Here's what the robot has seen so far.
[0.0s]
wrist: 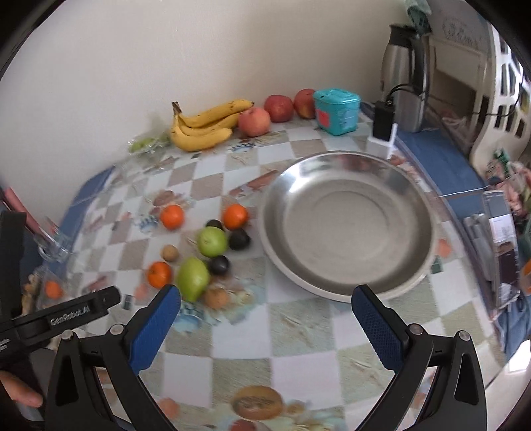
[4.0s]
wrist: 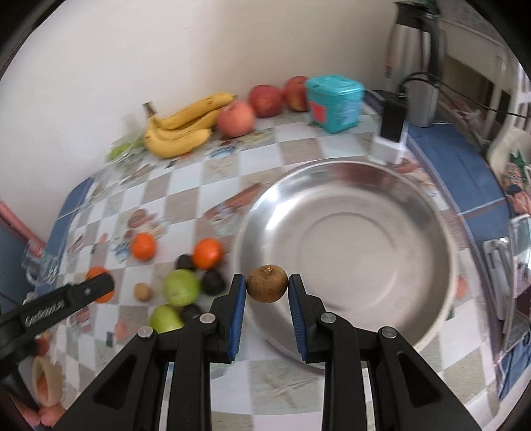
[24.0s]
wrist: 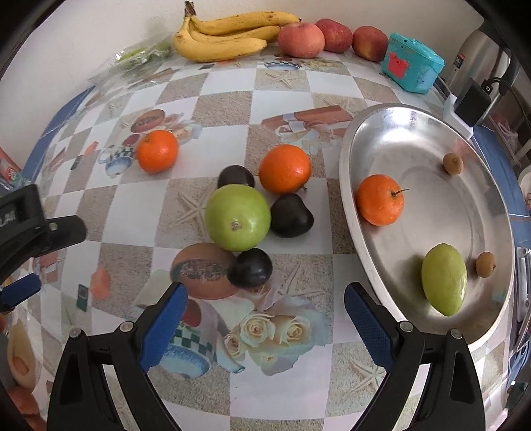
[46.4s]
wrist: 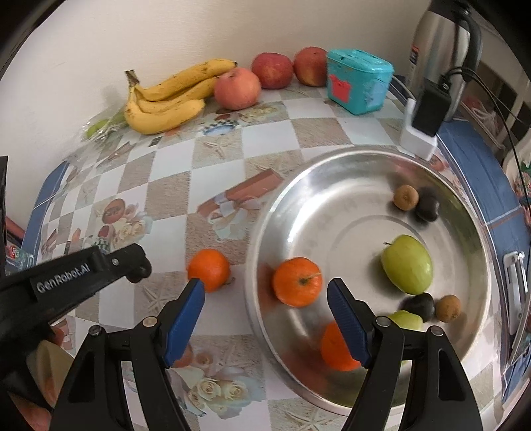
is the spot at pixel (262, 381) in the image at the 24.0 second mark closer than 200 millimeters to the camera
Yes
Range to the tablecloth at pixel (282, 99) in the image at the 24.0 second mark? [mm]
188
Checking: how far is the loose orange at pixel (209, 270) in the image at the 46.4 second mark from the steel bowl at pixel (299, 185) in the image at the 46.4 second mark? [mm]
99
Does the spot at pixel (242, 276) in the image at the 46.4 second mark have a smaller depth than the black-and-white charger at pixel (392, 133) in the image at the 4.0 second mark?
Yes
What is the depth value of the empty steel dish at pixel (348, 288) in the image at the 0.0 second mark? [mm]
199
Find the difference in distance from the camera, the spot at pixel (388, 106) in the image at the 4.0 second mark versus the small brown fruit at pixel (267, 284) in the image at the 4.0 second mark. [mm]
79
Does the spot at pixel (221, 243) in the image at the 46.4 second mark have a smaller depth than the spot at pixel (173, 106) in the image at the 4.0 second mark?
Yes
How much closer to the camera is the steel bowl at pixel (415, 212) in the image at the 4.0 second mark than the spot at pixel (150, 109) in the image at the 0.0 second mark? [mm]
273
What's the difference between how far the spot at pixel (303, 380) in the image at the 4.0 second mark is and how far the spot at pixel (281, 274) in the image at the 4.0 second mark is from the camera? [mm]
28
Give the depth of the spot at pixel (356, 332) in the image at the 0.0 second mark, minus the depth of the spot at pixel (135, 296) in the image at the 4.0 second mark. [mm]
-37
